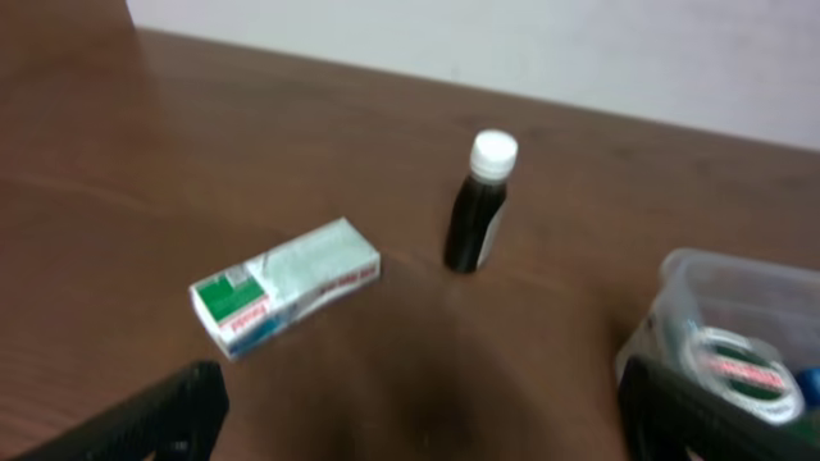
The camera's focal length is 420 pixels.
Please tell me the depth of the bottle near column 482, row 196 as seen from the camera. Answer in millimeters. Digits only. 286
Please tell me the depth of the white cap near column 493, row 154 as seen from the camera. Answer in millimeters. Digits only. 267
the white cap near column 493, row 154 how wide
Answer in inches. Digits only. 1.1
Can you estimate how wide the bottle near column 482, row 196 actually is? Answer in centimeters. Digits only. 3.3
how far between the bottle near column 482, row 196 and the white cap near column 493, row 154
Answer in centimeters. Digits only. 3.2
